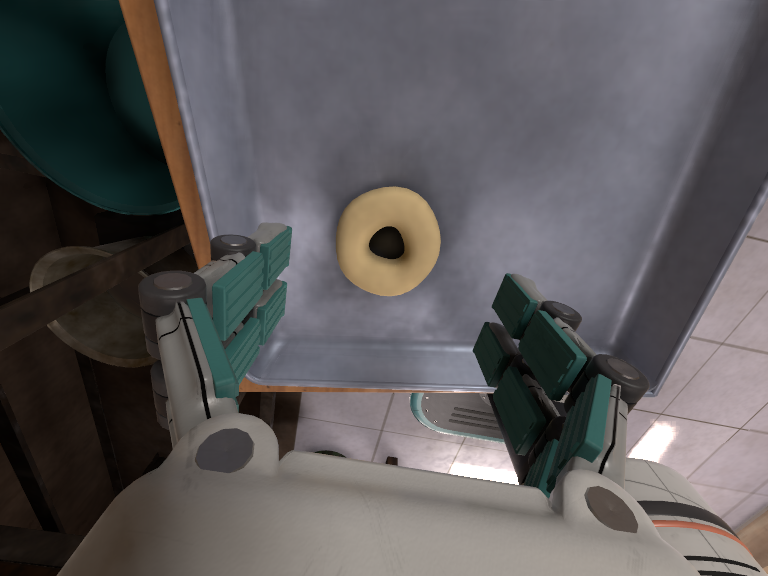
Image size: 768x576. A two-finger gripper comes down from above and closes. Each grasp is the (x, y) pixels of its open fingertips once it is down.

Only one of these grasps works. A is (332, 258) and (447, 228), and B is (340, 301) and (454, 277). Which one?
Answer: A

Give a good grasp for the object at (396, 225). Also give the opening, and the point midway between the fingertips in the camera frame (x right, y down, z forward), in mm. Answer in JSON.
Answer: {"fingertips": [[323, 237], [451, 241]], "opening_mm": 89, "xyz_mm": [2, -34, 220]}

